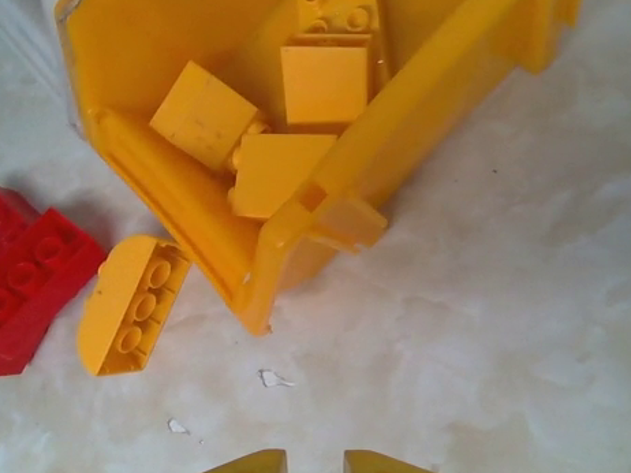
please estimate depth for pixel (238, 10)
approx. 22.6 cm
please estimate depth for pixel (49, 29)
approx. 19.8 cm
please estimate depth for pixel (381, 336)
approx. 21.2 cm
please estimate depth for pixel (406, 327)
approx. 20.9 cm
